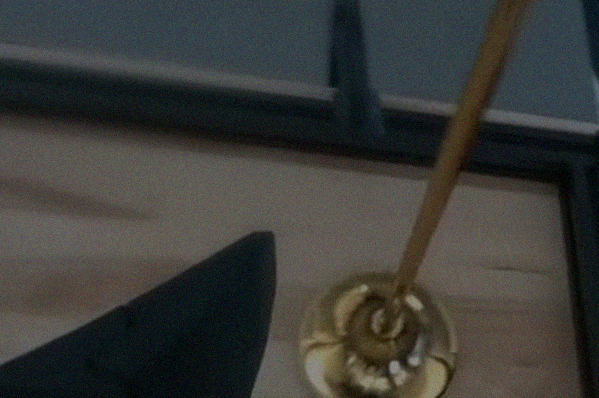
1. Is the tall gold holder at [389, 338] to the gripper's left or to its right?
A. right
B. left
B
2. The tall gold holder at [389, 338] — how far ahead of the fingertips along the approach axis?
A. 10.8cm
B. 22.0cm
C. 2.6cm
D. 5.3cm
A
